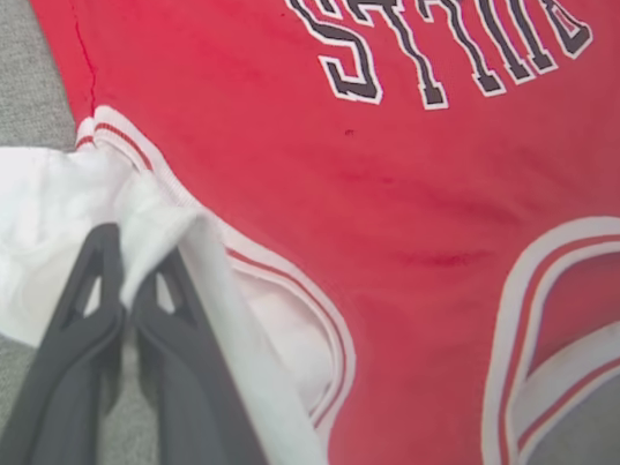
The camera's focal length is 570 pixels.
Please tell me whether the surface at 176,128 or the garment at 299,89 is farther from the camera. garment at 299,89
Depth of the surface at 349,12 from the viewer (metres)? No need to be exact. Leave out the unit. 0.25
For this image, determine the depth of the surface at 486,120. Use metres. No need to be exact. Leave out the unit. 0.26
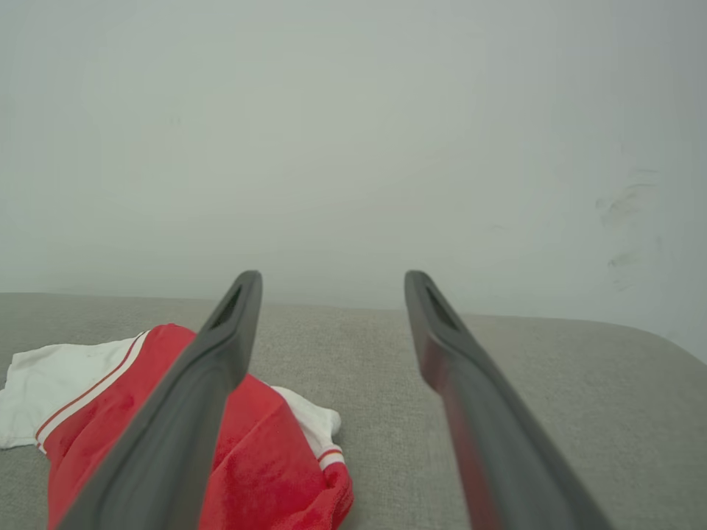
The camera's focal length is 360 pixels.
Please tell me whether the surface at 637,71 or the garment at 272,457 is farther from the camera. surface at 637,71
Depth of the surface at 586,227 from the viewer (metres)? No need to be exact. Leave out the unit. 0.59
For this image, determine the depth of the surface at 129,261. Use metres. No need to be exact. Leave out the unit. 0.69
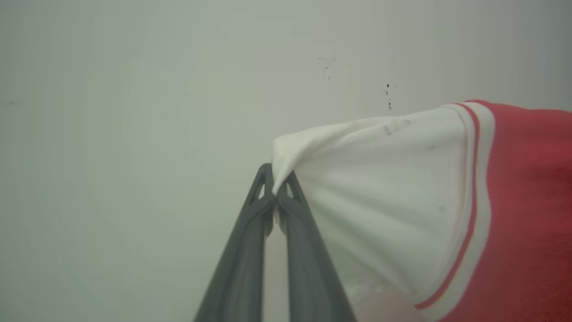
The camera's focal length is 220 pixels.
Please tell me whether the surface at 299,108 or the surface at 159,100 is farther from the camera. surface at 299,108
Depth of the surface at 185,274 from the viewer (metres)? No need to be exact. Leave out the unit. 0.28
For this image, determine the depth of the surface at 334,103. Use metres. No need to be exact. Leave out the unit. 0.48
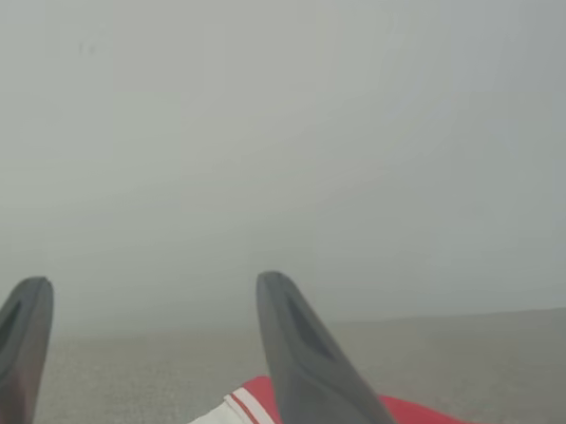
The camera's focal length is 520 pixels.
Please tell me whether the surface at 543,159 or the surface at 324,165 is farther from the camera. surface at 543,159
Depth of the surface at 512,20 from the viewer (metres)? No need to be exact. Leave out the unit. 0.71
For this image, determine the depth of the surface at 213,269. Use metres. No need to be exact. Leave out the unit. 0.66
